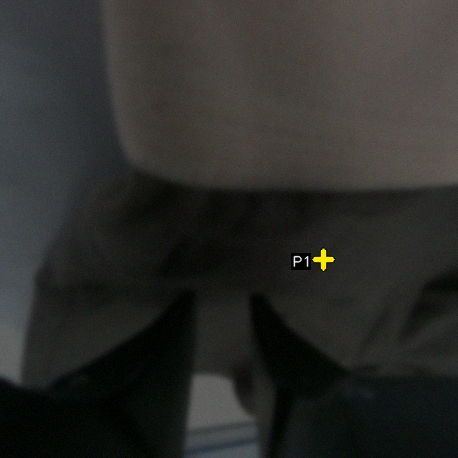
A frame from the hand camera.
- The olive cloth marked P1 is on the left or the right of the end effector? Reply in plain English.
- Hmm, right.
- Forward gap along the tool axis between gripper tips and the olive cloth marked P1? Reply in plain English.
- Approximately 0.6 cm.
